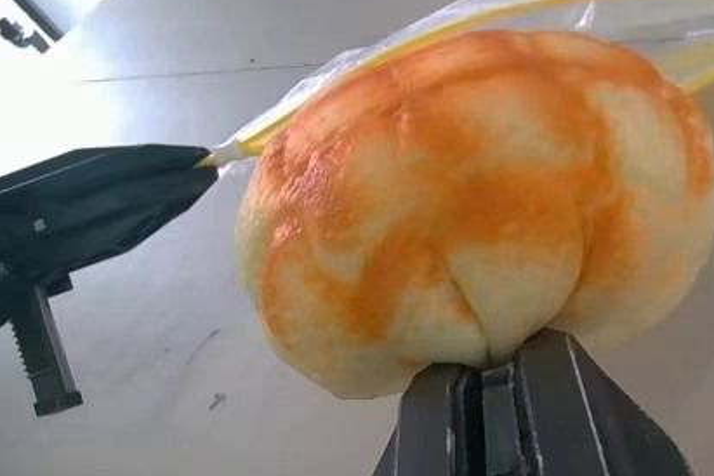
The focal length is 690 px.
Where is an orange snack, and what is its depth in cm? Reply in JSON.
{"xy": [487, 188], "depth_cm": 7.9}
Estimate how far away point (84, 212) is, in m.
0.22
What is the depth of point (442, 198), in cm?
7.9
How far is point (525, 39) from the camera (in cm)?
9.1
